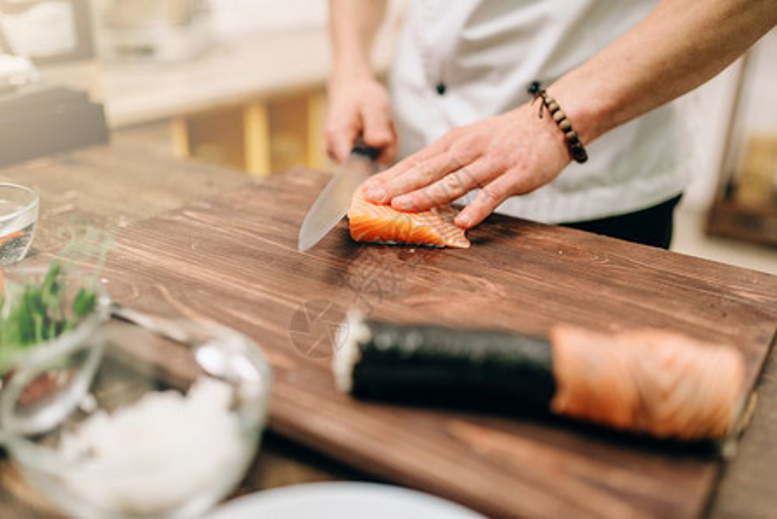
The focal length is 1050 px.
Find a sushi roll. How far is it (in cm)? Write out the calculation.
Position in the image: (551, 374)
Edges: (336, 353), (744, 395)
Apparent span = √((744 - 336)² + (395 - 353)²) = 410 px
Actual span ≈ 22.5 cm
Distance = focal length · actual span / apparent span = 1050 · 22.5 / 410 = 57.6 cm
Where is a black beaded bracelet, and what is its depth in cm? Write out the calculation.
Position in the image: (561, 121)
Edges: (533, 82), (585, 160)
Apparent span = √((585 - 533)² + (160 - 82)²) = 94 px
Actual span ≈ 7.1 cm
Distance = focal length · actual span / apparent span = 1050 · 7.1 / 94 = 79.3 cm
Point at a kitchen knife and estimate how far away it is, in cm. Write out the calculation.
Position in the image: (338, 196)
Edges: (300, 251), (371, 147)
Apparent span = √((371 - 300)² + (251 - 147)²) = 126 px
Actual span ≈ 9.5 cm
Distance = focal length · actual span / apparent span = 1050 · 9.5 / 126 = 79.2 cm
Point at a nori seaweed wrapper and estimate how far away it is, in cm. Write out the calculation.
Position in the image: (454, 367)
Edges: (359, 358), (552, 376)
Apparent span = √((552 - 359)² + (376 - 358)²) = 194 px
Actual span ≈ 10.8 cm
Distance = focal length · actual span / apparent span = 1050 · 10.8 / 194 = 58.5 cm
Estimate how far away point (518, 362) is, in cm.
57.8
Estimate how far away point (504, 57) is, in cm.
89.6
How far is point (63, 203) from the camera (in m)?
0.878
